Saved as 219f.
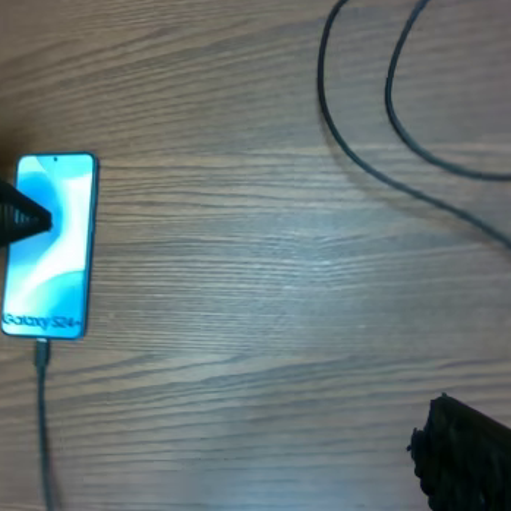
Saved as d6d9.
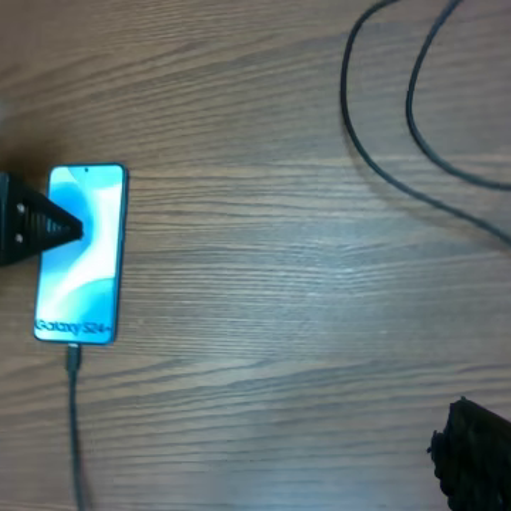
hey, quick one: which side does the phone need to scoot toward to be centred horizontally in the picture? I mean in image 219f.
Right.

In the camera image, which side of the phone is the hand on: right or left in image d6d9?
Right.

